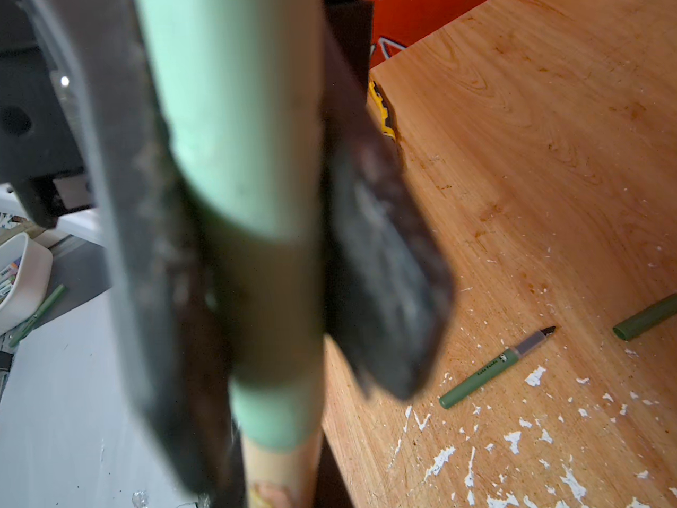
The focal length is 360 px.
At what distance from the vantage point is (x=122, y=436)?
1.474ft

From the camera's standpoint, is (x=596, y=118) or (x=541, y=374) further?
(x=596, y=118)

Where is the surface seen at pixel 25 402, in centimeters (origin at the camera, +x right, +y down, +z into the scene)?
(-50.9, 22.8, 51.9)

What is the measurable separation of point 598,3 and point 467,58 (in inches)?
6.51

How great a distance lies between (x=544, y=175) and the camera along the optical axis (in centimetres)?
44.5

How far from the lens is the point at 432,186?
1.573 ft

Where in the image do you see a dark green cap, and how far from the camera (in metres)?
[652,317], 0.354 metres

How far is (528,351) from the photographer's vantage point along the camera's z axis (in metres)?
0.37

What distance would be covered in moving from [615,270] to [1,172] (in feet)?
1.50

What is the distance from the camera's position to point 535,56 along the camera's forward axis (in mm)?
520

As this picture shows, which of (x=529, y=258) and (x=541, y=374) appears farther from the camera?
(x=529, y=258)

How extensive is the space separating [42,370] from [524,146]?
30.77 inches

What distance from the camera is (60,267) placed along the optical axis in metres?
0.63

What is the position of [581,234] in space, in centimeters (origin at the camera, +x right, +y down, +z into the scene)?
(23.9, -2.0, 40.7)

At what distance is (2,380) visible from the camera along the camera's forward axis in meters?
0.55

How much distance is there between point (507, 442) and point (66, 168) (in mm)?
382

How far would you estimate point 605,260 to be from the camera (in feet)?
1.28

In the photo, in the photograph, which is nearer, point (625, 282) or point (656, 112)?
point (625, 282)

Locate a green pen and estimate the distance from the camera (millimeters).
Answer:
(493,371), 366 millimeters
